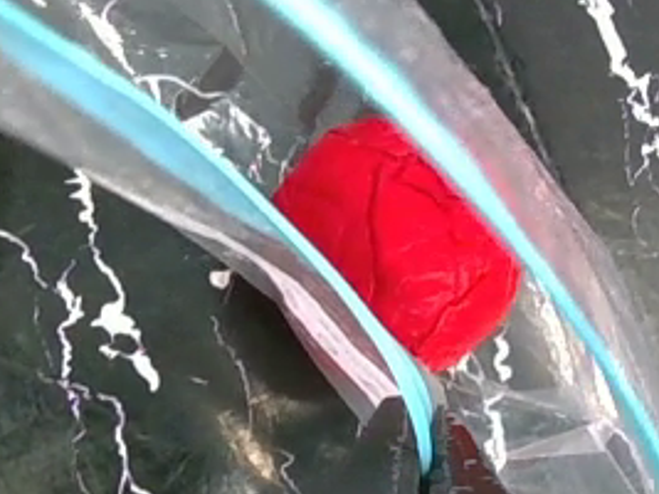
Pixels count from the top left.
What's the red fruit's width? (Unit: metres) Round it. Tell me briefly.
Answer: About 0.03 meters, judging by the image.
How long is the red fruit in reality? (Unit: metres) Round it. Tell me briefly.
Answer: That's around 0.06 meters.
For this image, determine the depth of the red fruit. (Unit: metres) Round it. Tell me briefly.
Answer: 0.23 meters.
